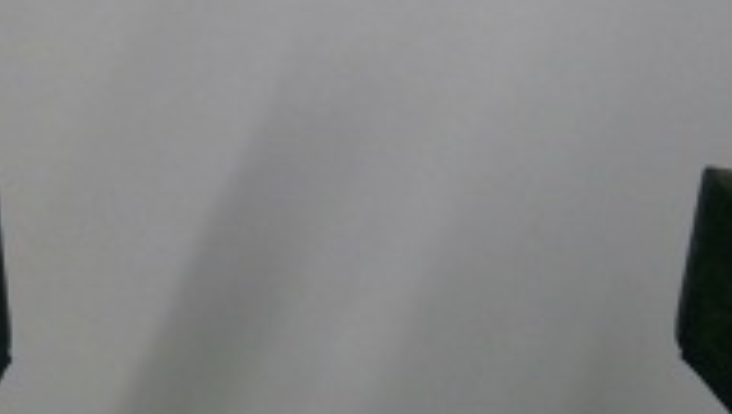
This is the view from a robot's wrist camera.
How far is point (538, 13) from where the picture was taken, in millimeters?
169 mm

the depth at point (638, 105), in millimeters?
169 mm

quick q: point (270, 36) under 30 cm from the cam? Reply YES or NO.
YES

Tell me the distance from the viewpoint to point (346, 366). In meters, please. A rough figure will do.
0.16 m

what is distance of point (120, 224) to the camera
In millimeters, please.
163 mm

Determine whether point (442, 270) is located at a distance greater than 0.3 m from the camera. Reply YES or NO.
NO

